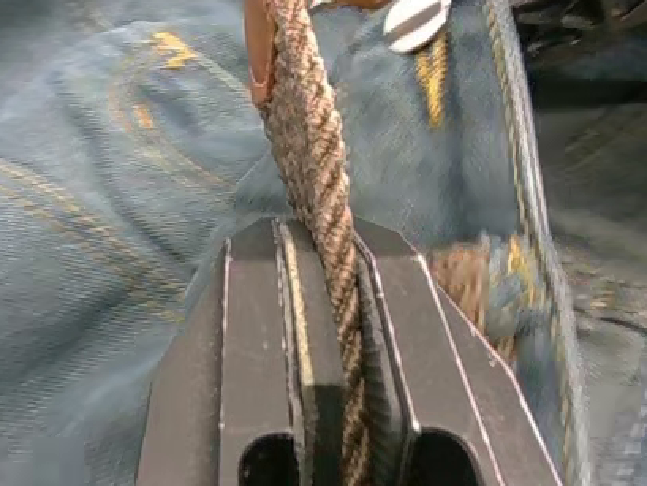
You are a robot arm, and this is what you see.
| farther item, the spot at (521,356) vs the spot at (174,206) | the spot at (174,206) |
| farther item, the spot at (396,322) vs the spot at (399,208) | the spot at (399,208) |
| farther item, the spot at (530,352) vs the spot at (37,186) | the spot at (37,186) |
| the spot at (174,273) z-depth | 15.0 centimeters |
